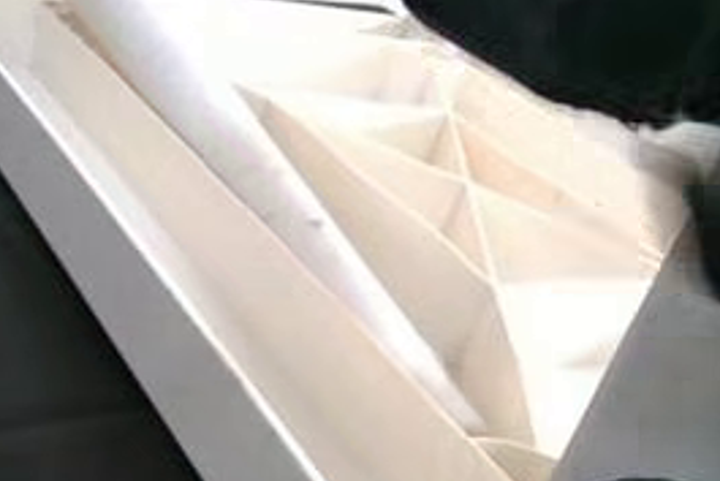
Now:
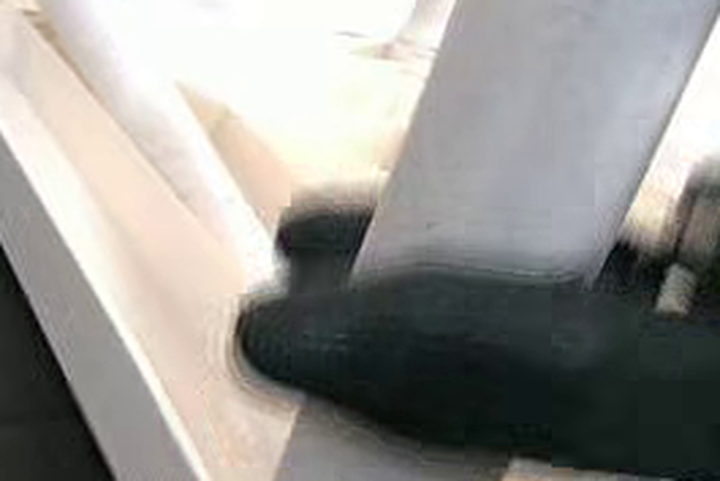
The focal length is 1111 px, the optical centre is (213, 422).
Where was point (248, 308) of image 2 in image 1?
moved
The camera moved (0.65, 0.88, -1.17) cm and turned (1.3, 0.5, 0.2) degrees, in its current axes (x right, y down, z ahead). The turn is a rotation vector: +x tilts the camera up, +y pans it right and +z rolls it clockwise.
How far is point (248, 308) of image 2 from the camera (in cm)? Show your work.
In image 1: it moved, so can't triangulate
Depth ≈ 16.0 cm
